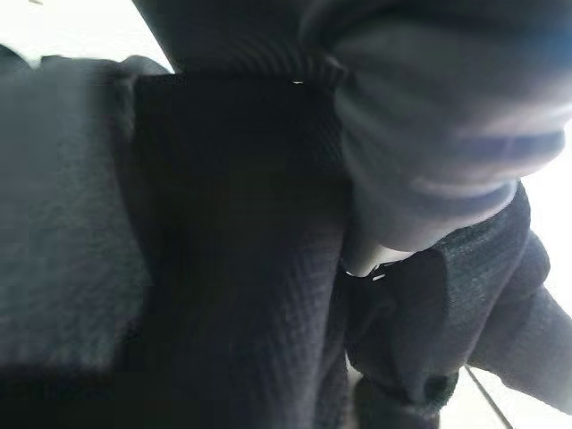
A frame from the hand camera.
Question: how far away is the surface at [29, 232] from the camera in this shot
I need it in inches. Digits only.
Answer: 2.4

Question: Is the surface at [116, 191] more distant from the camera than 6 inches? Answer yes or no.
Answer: No.

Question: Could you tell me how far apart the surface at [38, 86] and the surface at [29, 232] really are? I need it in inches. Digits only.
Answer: 1.7

